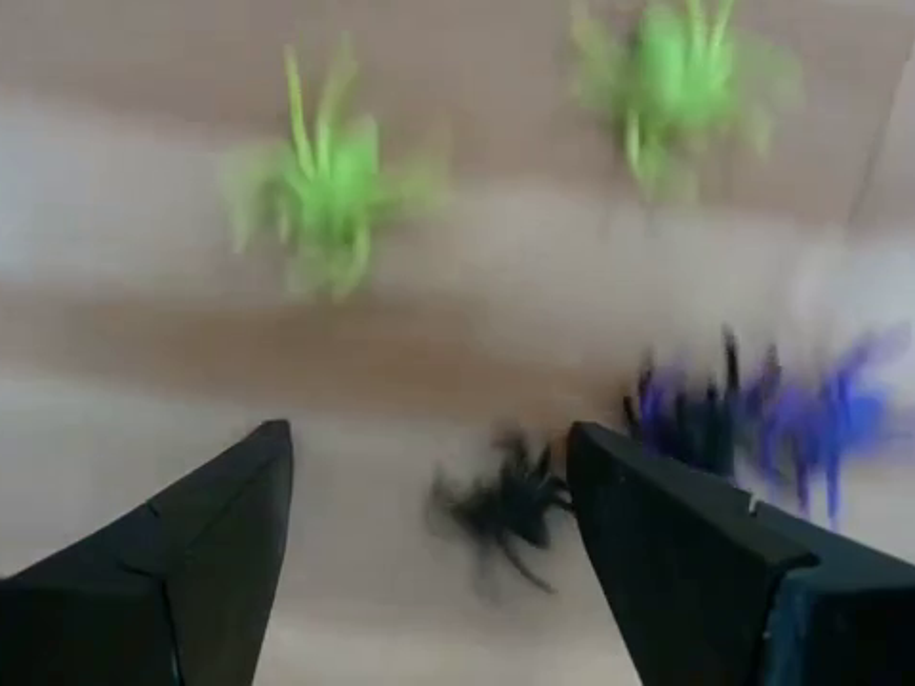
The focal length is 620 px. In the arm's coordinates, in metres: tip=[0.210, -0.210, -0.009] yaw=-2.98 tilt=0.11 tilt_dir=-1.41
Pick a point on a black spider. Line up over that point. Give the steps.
Black spider: pixel (502, 504)
Where the gripper would land: (439, 446)
Offset right in the image ≈ 0.012 m
Offset up in the image ≈ -0.012 m
Image right, in the arm's axes = (cos(yaw), sin(yaw)) = (cos(-2.98), sin(-2.98)) = (-0.987, -0.161)
Image up, in the arm's axes = (-sin(yaw), cos(yaw)) = (0.161, -0.987)
Move = offset right · image right + offset up · image up = 0.012 · (-0.987, -0.161) + (-0.012) · (0.161, -0.987) = (-0.014, 0.010) m
Goal = tip + move = (0.210, -0.210) + (-0.014, 0.010) = (0.196, -0.200) m
Length of the move = √((-0.014)² + 0.010²) = 0.017 m
Lined up to begin with (within 0.02 m)? 0.017 < 0.02, so yes
